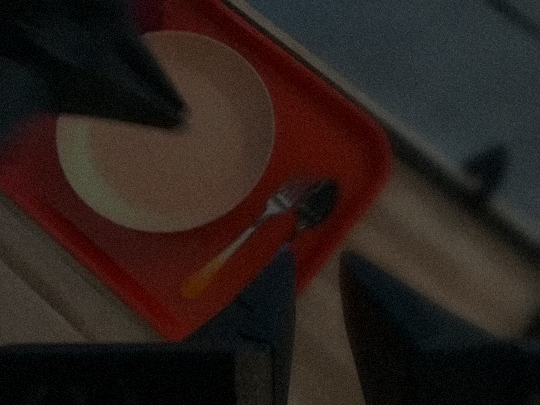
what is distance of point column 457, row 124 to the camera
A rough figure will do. ~140cm
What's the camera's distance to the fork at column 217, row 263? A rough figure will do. ~43cm
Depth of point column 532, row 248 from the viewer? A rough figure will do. ~44cm
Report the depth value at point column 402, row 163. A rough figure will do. ~47cm
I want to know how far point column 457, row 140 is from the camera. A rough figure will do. ~138cm
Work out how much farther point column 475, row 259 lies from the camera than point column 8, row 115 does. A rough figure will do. ~32cm
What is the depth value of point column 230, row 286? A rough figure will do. ~43cm
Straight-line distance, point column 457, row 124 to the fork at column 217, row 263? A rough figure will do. ~131cm
